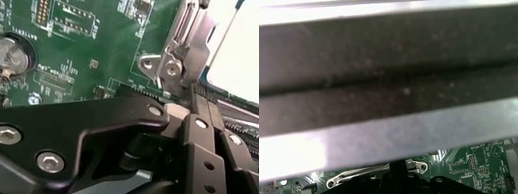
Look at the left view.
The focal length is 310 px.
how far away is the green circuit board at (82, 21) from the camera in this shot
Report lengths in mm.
154 millimetres
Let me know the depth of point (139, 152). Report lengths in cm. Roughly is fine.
11 centimetres
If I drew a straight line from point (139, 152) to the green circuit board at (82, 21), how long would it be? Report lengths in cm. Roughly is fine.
8 centimetres
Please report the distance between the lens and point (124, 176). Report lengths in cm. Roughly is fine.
11 centimetres
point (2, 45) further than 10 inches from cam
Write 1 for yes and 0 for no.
0
